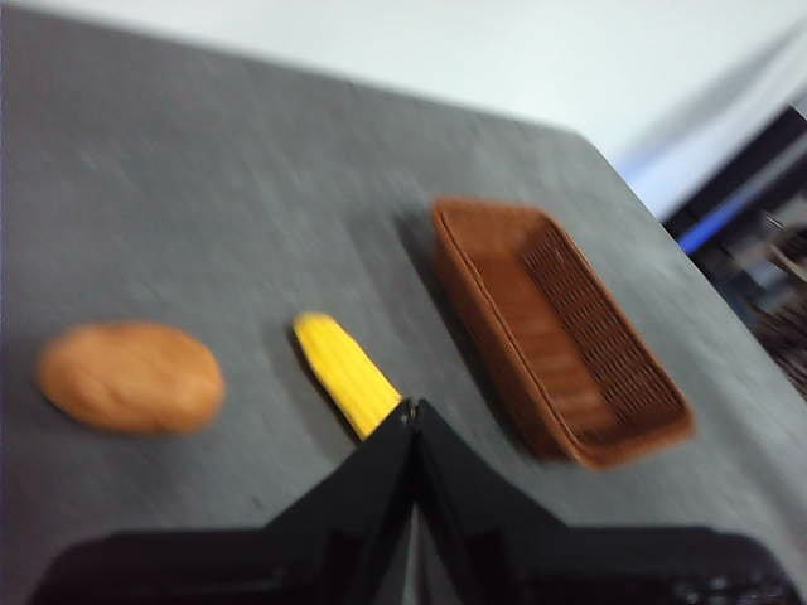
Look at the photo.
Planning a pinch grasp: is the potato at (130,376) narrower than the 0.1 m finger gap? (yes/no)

Yes

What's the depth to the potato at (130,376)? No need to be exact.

30 cm

